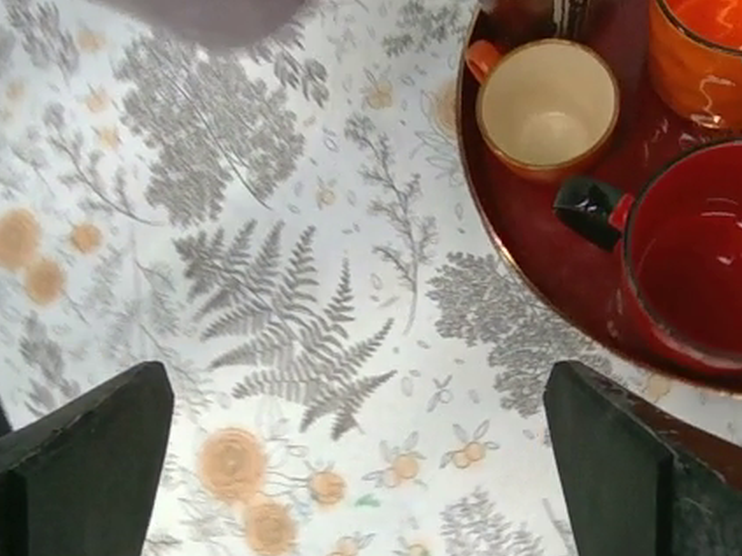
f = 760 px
Quick one: the small cream cup narrower than 12 cm? (yes/no) Answer: Yes
As the camera sees it, how much left or right, up or down, and forward or back does the red round tray at pixel (x=593, y=279) need to travel to get to the small cream cup at pixel (x=549, y=107)? Answer: Left 3 cm, up 8 cm, back 3 cm
